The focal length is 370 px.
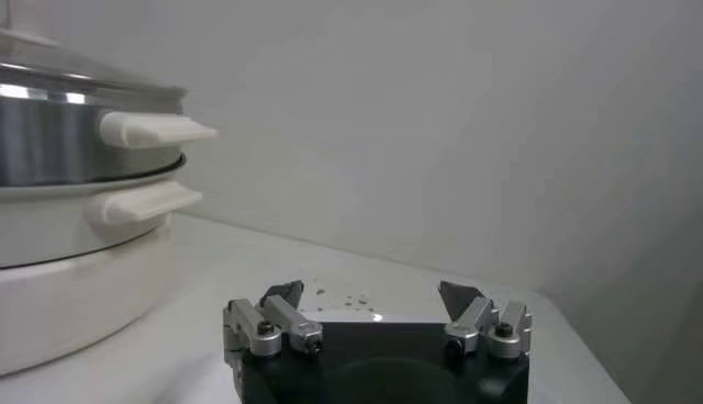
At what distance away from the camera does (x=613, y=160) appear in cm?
50.8

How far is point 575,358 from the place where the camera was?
42.0cm

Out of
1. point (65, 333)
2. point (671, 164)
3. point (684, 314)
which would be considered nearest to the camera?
point (65, 333)

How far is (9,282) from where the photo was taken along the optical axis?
0.24 m

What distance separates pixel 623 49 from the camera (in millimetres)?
476

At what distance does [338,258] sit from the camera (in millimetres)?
574

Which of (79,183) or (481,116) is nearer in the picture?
(79,183)

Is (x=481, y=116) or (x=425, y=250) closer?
(x=481, y=116)

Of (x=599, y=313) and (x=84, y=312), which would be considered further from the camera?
(x=599, y=313)

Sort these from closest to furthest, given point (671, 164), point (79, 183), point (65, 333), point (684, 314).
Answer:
point (79, 183)
point (65, 333)
point (671, 164)
point (684, 314)

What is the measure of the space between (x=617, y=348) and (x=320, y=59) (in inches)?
25.49

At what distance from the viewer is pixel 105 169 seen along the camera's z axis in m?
0.27

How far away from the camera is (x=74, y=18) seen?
23.86 inches

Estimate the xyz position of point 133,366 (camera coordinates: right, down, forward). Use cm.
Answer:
(-18.3, 13.1, 29.7)

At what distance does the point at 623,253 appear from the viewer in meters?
0.54

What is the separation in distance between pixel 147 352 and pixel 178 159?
0.18 m

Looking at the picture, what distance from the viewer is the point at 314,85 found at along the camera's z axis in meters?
0.56

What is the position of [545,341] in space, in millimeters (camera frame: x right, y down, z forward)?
(232, 166, 442)

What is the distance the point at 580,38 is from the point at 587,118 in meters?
0.10

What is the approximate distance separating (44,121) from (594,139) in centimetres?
60.2

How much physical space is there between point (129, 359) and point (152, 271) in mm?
80

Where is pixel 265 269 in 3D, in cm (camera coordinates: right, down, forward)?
(-12.3, 8.6, 49.7)

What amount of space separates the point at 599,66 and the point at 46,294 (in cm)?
64.5
